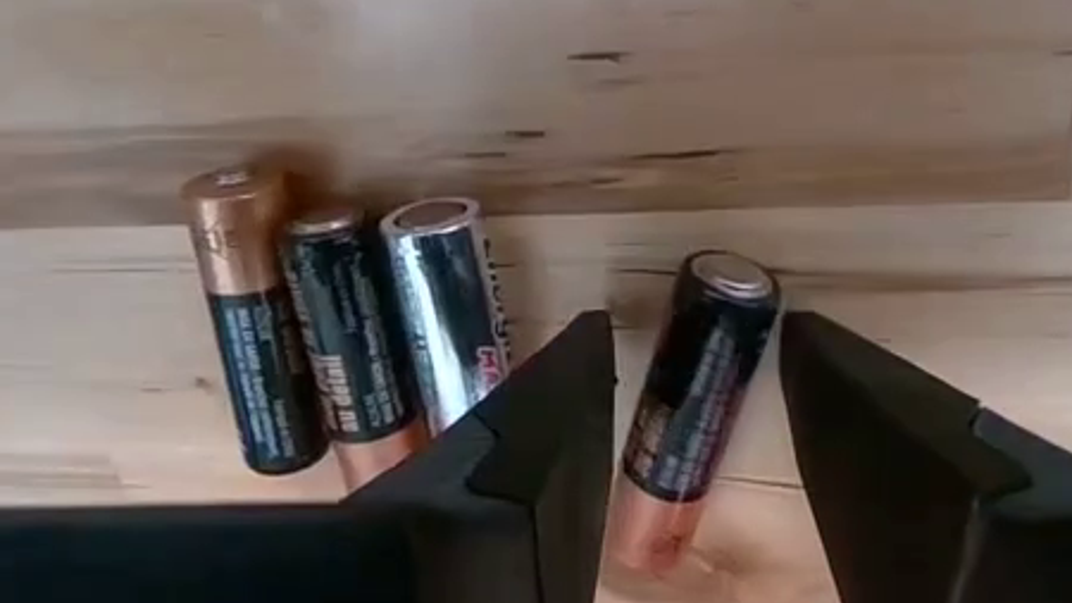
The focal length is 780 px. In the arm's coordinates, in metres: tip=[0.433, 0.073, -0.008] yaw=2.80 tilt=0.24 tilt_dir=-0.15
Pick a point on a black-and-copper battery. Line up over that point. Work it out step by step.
Black-and-copper battery: at (234, 196)
Spot straight below the gripper: (715, 342)
Offset right in the image ≈ -0.064 m
Offset up in the image ≈ 0.020 m
Image right, in the arm's axes = (cos(yaw), sin(yaw)) = (cos(2.80), sin(2.80)) = (-0.942, 0.335)
Image up, in the arm's axes = (-sin(yaw), cos(yaw)) = (-0.335, -0.942)
Move = offset right × image right + offset up × image up = -0.064 × (-0.942, 0.335) + 0.020 × (-0.335, -0.942) = (0.054, -0.040) m
Goal = tip + move = (0.433, 0.073) + (0.054, -0.040) = (0.487, 0.033) m
Length of the move = √(0.054² + (-0.040)²) = 0.067 m
Lined up before moving (within 0.02 m)? 0.067 ≥ 0.02, so no
